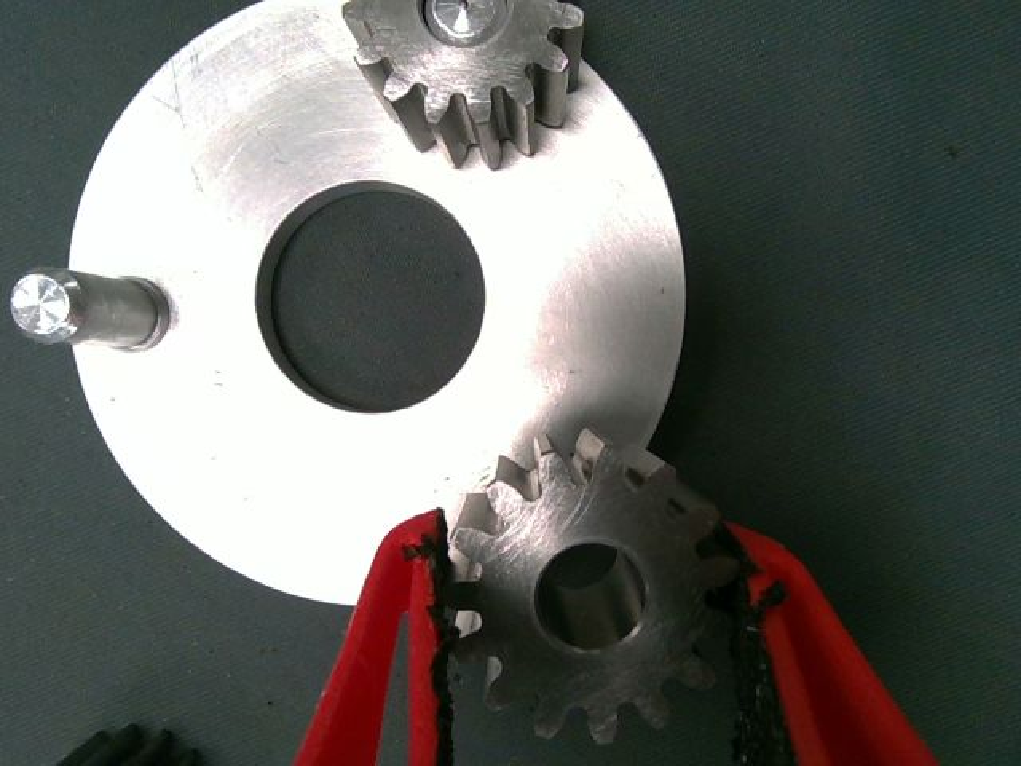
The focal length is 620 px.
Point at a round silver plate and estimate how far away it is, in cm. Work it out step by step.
Pixel: (260, 126)
Endpoints: (97, 416), (633, 123)
Size in pixels = sqrt((633 - 97)^2 + (416 - 123)^2) = 611 px
Real size ≈ 13.2 cm
Depth = focal length * real size / size in pixels = 620 * 13.2 / 611 = 13.4 cm
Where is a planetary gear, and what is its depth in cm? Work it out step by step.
Pixel: (629, 586)
Endpoints: (556, 734), (616, 451)
Size in pixels = sqrt((616 - 556)^2 + (734 - 451)^2) = 289 px
Real size ≈ 4.0 cm
Depth = focal length * real size / size in pixels = 620 * 4.0 / 289 = 8.6 cm
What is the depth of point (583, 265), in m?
0.132
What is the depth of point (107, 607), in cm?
14.3
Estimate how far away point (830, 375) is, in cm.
13.8
